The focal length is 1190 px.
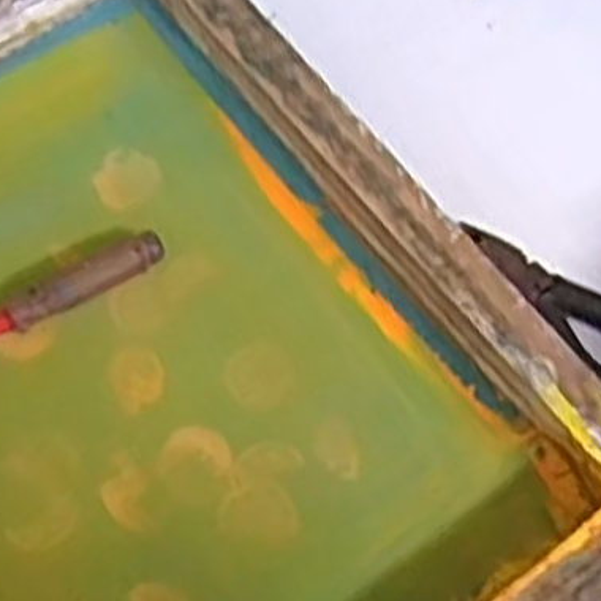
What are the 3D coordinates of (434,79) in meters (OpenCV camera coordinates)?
(0.082, -0.134, 0.721)

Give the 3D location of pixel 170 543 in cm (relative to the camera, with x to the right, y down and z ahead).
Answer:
(-6.4, 11.9, 59.3)

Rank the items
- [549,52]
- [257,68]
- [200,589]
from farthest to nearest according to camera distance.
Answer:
[549,52] > [257,68] > [200,589]

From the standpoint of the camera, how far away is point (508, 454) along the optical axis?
613mm

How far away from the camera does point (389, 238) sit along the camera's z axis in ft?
2.04

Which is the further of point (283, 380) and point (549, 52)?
point (549, 52)

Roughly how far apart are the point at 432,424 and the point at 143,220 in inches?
7.52

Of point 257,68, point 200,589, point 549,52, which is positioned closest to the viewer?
point 200,589

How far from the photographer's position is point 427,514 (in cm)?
60.2

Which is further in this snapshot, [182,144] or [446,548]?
[182,144]

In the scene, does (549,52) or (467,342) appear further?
(549,52)

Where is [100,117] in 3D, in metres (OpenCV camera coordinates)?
(-0.114, -0.104, 0.671)

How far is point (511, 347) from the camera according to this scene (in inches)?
23.37

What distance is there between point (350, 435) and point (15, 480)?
17.0 centimetres

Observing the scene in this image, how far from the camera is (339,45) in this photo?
73.5 cm

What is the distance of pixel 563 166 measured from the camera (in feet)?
2.30

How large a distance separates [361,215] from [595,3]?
223mm

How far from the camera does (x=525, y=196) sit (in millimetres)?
699

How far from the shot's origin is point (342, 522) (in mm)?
597

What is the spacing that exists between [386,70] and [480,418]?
0.763 ft

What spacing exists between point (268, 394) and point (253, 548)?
7.8cm

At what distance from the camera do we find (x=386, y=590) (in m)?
0.59

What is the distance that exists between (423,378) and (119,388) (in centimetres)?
15.8
